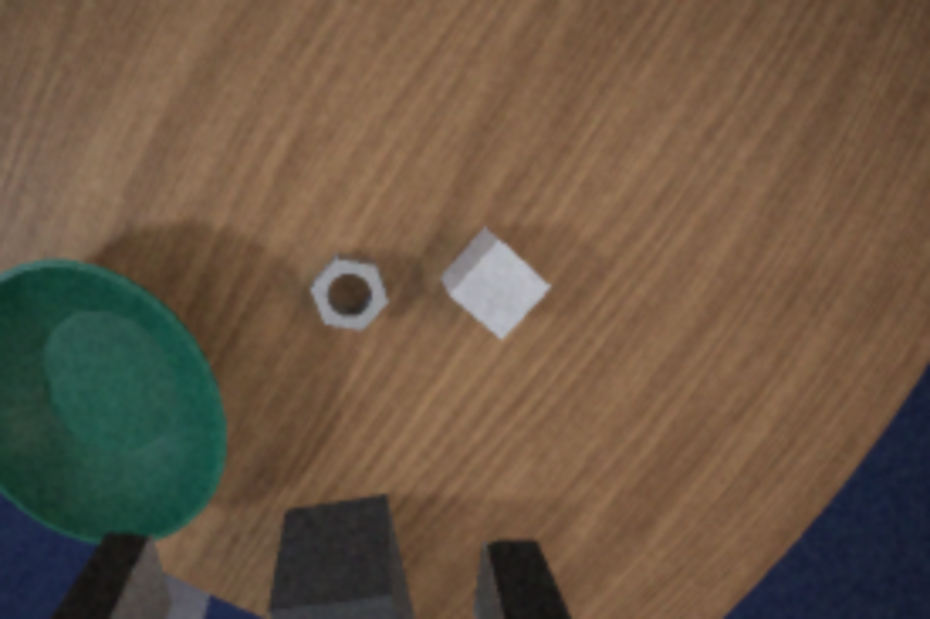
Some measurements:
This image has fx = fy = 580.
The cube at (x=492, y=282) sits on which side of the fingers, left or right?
Right, I think.
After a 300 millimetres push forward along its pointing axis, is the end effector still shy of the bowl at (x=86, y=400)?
nope
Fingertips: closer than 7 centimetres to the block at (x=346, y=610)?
nope
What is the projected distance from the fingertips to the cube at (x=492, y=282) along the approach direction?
Still 12.7 centimetres.
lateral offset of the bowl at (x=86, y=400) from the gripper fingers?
It comes to 12.3 centimetres left.
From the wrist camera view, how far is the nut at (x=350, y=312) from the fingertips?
That's about 14.4 centimetres.
